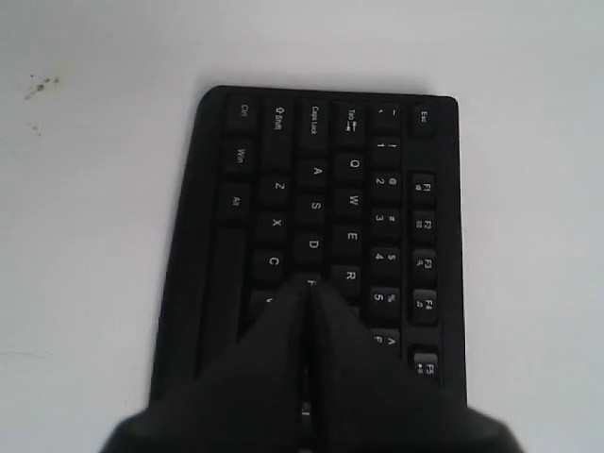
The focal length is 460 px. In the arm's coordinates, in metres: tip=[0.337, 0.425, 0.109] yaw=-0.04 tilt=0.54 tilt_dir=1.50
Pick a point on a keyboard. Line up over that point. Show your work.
Keyboard: pixel (313, 184)
Where the gripper would land: (295, 317)
Error right in the image ≈ 0.007 m
Error up in the image ≈ 0.066 m
Image right, in the arm's axes = (cos(yaw), sin(yaw)) = (cos(-0.04), sin(-0.04)) = (0.999, -0.040)
Image up, in the arm's axes = (-sin(yaw), cos(yaw)) = (0.040, 0.999)
Move = error right × image right + error up × image up = 0.007 × (0.999, -0.040) + 0.066 × (0.040, 0.999) = (0.010, 0.066) m
Target = tip + move = (0.337, 0.425) + (0.010, 0.066) = (0.347, 0.491) m
Distance to move = √(0.010² + 0.066²) = 0.067 m
Lined up already (within 0.02 m)? 0.067 ≥ 0.02, so no
